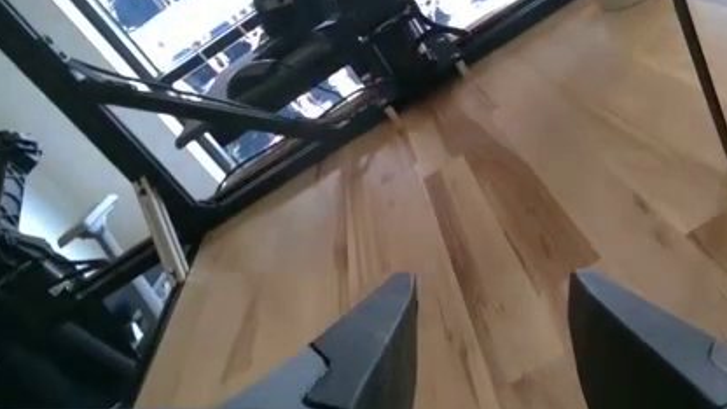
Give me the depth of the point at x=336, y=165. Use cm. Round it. 71
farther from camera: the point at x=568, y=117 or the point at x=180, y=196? point at x=180, y=196
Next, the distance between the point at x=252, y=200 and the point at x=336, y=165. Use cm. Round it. 15
